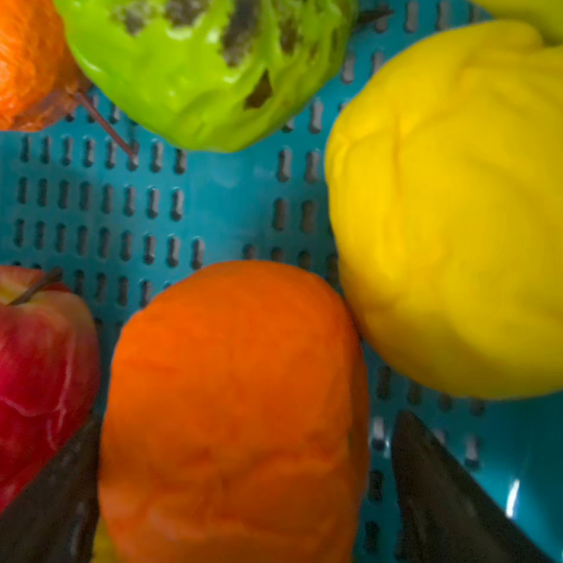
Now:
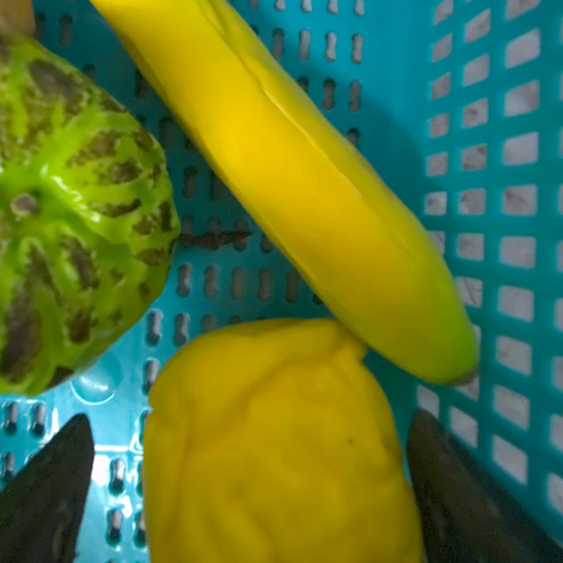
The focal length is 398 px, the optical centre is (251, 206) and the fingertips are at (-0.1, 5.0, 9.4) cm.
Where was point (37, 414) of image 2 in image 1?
[175, 201]
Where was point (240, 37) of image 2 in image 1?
out of view
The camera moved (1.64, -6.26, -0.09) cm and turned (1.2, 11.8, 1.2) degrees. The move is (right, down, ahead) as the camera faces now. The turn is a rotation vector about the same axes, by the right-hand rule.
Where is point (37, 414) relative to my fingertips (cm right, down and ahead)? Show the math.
Match in image 1: (175, 201)
Lens distortion: small
Corrected for the turn = (175, 201) rotated by (-1.2, -11.8, -1.2) degrees = (85, 212)
Shift in y = 212 − 414 = -202 px
Pixels from centre = 212 − 206 = 6 px
Depth = (focal length × move down − pixels from centre × move ahead) ÷ shift = (398 × (-6.26) − 6 × (-0.09)) ÷ (-202) = (-2491.48 − (-0.54)) ÷ (-202) = -2490.94 ÷ (-202) = 12.3 cm
Right of the camera ≈ -6.6 cm
Down from the camera ≈ 6.0 cm
From the fingertips = (right, down, depth) − fingertips = (-6.6, 6.0, 12.3) − (-0.1, 5.0, 9.4) = (-6.5, 1.0, 2.9) cm
Between the fingers? no
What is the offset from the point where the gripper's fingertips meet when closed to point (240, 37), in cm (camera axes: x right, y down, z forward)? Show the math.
Match in image 1: out of view, so can't triangulate
Depth ≈ 10.1 cm
Right of the camera ≈ -0.3 cm
Down from the camera ≈ -4.0 cm
From the fingertips = (right, down, depth) − fingertips = (-0.3, -4.0, 10.1) − (-0.1, 5.0, 9.4) = (-0.2, -9.0, 0.7) cm
Between the fingers? no
